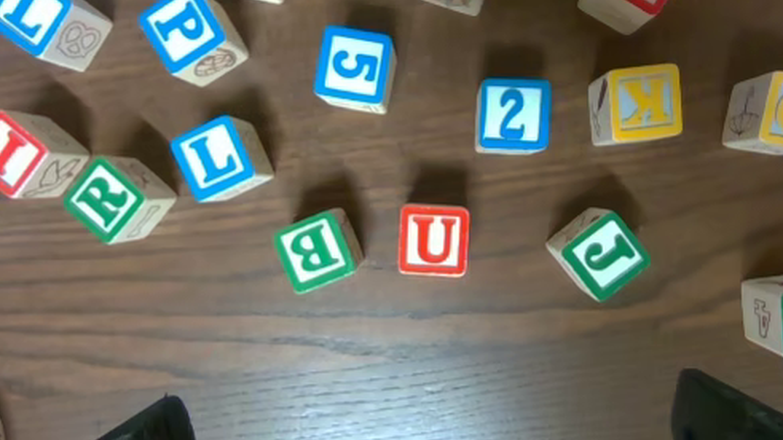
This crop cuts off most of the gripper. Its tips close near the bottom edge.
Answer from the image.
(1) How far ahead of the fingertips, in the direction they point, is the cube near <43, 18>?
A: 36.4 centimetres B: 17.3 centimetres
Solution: B
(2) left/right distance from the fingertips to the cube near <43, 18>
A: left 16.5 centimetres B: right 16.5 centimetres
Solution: A
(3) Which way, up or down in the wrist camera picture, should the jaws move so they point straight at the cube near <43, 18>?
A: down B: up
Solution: B
